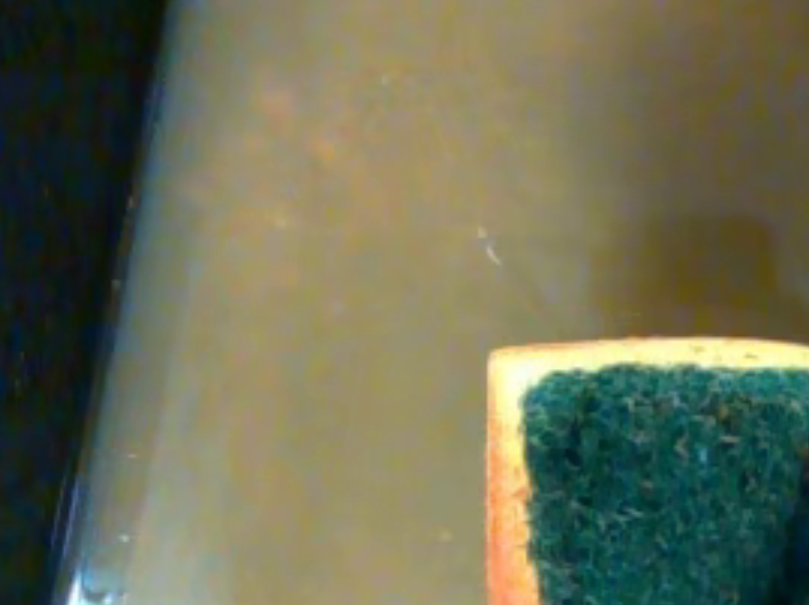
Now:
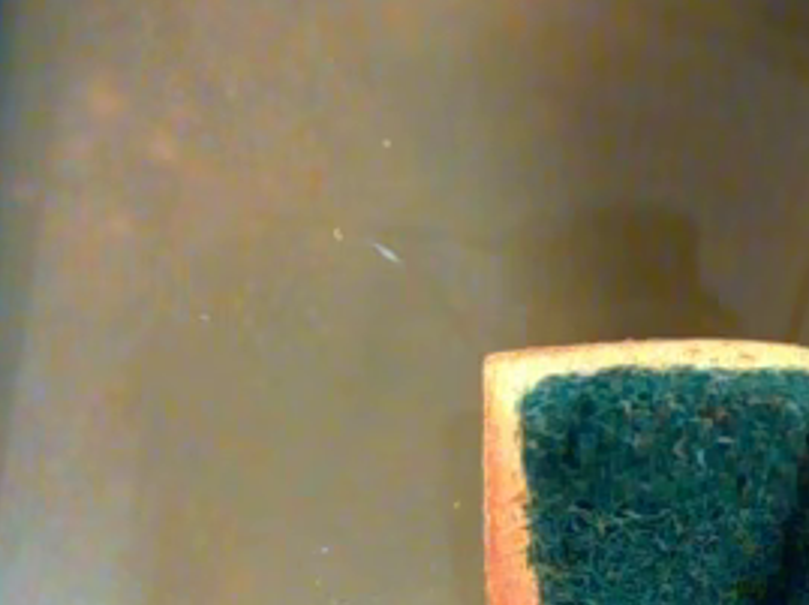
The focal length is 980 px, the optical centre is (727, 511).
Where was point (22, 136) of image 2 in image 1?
[195, 133]
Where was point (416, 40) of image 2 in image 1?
[567, 45]
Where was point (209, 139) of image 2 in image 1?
[366, 138]
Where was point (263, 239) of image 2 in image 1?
[411, 235]
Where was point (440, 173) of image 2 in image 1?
[584, 174]
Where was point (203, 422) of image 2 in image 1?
[344, 412]
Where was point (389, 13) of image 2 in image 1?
[543, 18]
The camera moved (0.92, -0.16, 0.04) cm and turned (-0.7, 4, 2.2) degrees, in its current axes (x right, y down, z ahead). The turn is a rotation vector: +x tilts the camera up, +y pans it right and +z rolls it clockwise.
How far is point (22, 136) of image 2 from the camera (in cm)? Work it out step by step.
Same point in image 1: (195, 133)
Lens distortion: too large to triangulate
Depth: about 14.1 cm
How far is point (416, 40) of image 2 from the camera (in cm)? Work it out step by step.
Same point in image 1: (567, 45)
Lens distortion: small
Corrected for the turn = (567, 45) rotated by (0.7, -4, -2.2) degrees = (476, 31)
Shift in x = 476 - 416 = 60 px
Pixels from centre = 476 - 727 = -251 px
Depth = (focal length * move right - pixels from centre * move ahead) / shift = (980 * 0.92 - (-251) * 0.04) / 60 = (901.6 - (-10.04)) / 60 = 911.64 / 60 = 15.2 cm
